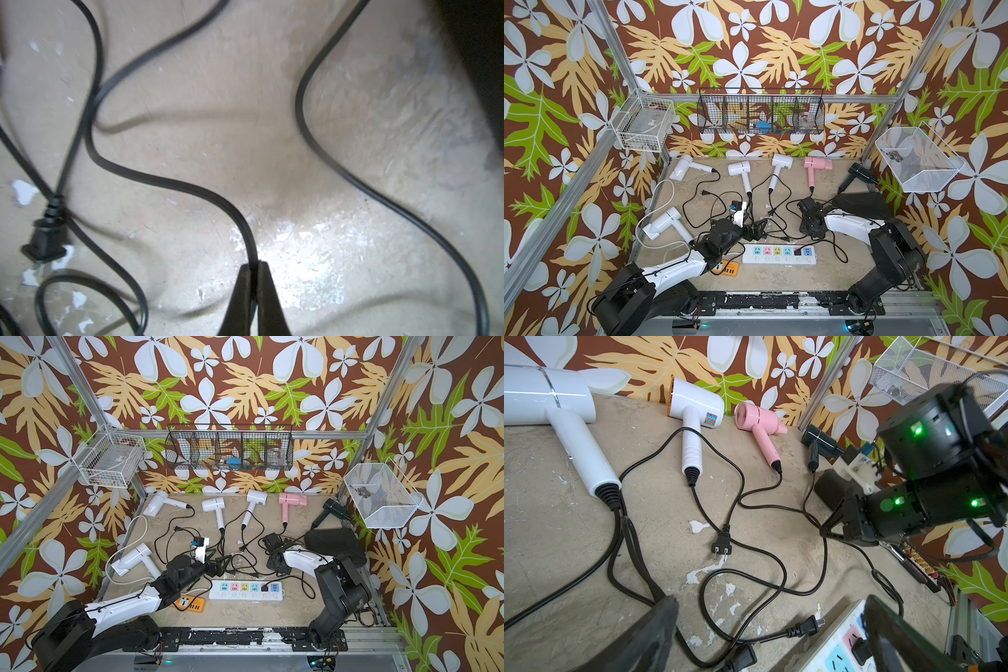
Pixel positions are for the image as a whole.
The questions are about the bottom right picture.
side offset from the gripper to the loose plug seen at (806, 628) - Right by 4.4cm.
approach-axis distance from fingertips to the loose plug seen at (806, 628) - 8.8cm.
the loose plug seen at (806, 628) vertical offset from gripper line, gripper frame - Down by 16.5cm.
